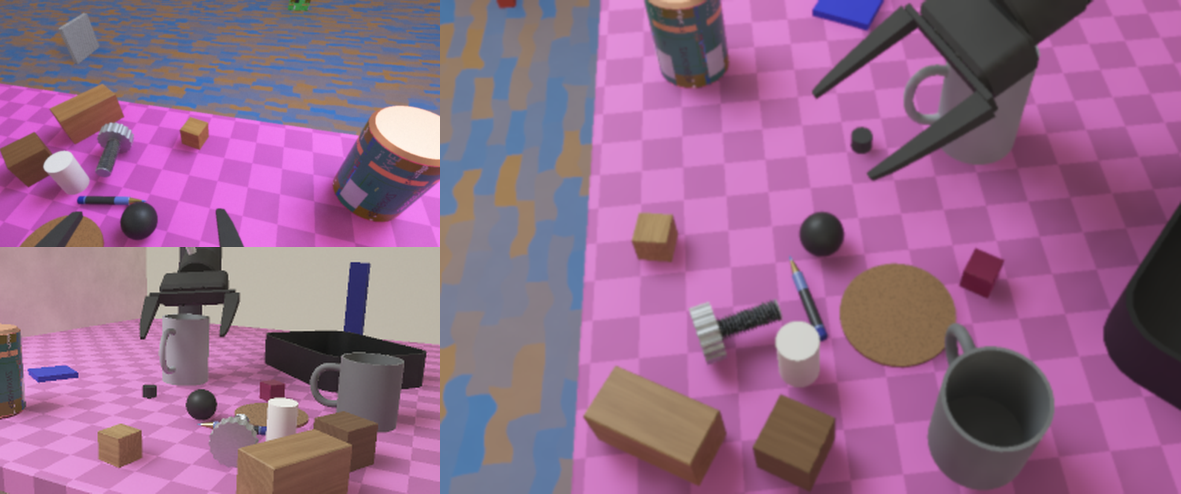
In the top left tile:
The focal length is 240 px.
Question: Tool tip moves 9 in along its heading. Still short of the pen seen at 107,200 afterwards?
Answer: no

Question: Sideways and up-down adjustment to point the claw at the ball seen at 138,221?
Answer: 0.9 in to the left, 1.9 in down

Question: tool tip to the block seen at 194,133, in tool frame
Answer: 1.3 in to the right, 0.1 in up, 6.5 in forward

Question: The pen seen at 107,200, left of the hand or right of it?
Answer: left

